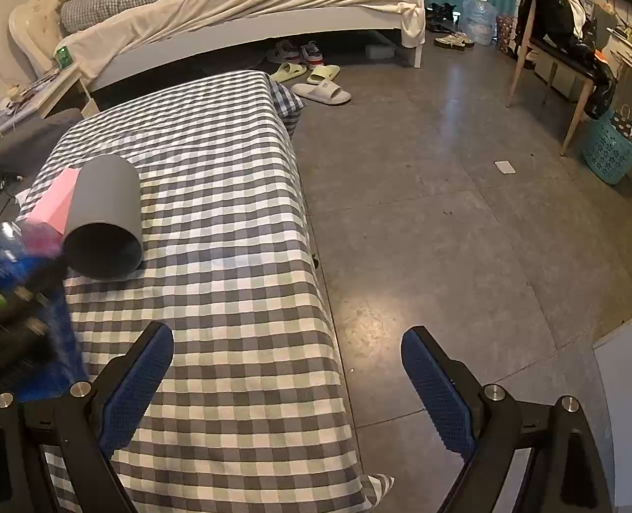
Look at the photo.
[request] Do you think the bed at (264, 2) or the spot at pixel (229, 104) is closer to the camera?
[reply] the spot at pixel (229, 104)
[request] what's the real distance the bed at (264, 2) to the spot at pixel (56, 201)
Give it in centimetres.
[reply] 142.4 centimetres
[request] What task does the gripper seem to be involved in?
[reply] Handling items on a checked surface
[request] Which is closer to the camera if you compare the spot at pixel (276, 198) and the spot at pixel (164, 42)?
[reply] the spot at pixel (276, 198)
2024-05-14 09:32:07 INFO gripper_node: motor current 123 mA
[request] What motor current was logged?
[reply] 123 mA
[request] Tell me the distance from the camera to the checked table at (214, 156). Give it in centimetres.
[reply] 30.3 centimetres
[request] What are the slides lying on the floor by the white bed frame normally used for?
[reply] They are worn on the feet for walking around casually.
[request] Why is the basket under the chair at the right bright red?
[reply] The basket isn't red; it is teal blue.
